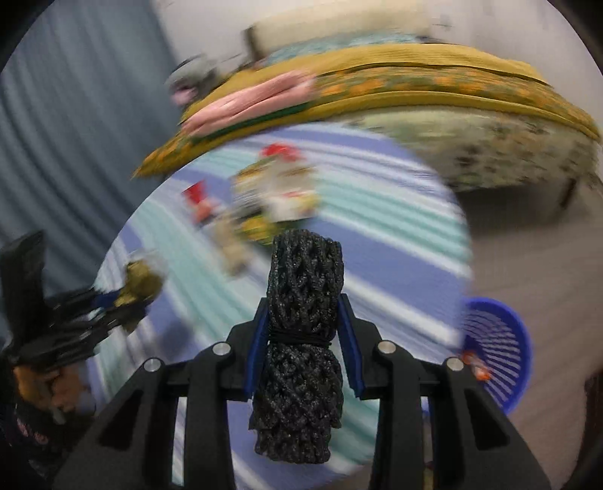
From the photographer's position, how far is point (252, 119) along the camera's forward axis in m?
0.491

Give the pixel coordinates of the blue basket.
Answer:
[504,362]

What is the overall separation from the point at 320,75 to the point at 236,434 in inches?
38.14

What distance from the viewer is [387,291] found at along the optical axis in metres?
0.200

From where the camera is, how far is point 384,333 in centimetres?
17.8

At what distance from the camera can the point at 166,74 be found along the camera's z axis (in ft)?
5.394

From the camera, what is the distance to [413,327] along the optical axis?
17.3cm

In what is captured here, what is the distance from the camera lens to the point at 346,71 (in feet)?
2.130

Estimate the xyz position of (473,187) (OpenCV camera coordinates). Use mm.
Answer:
(521, -189, 541)

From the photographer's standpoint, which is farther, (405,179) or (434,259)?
(405,179)

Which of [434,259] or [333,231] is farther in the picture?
[333,231]

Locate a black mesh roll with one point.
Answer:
(301,339)

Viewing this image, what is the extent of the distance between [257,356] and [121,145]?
1805 millimetres

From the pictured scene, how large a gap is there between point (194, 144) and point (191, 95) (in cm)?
176.4

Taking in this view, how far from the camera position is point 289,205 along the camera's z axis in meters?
0.258

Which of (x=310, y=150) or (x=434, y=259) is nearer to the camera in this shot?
(x=434, y=259)

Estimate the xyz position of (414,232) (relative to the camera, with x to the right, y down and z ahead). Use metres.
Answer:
(0.122, -0.019, 0.228)

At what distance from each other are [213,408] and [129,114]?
1972 mm

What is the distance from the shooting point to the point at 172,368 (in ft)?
0.220
